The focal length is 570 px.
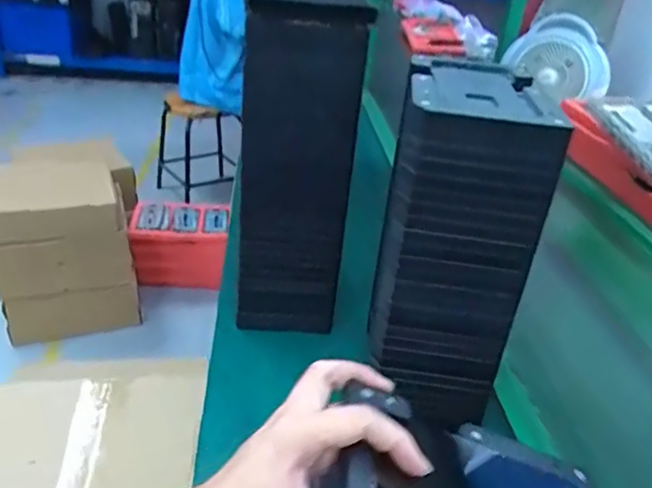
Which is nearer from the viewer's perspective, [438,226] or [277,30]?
[438,226]

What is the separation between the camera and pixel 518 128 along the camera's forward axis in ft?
1.295

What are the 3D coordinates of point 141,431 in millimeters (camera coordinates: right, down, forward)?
(-269, 274, 833)

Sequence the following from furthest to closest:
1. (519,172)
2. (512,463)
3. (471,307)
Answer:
(471,307)
(519,172)
(512,463)

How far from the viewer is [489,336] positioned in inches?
19.23

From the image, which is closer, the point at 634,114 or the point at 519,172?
the point at 519,172

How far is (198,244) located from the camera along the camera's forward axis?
2.013 m

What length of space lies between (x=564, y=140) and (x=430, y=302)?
164mm

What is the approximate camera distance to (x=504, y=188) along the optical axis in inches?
16.65

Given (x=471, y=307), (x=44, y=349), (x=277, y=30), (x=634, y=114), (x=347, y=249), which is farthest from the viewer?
(x=44, y=349)

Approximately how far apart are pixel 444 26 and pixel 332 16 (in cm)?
235.6

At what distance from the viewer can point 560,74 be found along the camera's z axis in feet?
4.988

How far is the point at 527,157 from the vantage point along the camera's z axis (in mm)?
406

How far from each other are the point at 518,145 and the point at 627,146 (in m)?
0.758

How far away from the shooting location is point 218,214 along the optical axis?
2.085 metres

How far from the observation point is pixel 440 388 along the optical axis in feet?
1.701

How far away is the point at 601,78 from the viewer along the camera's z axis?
4.845 ft

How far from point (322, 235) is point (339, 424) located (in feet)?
1.090

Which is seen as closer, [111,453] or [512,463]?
[512,463]

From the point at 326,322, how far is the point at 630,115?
83.2 cm

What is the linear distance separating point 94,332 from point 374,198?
1524 millimetres

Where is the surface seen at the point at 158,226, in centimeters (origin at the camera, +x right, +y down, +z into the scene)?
(-59.5, -6.1, 203.0)

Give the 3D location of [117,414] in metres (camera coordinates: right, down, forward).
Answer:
(-0.296, 0.243, 0.811)
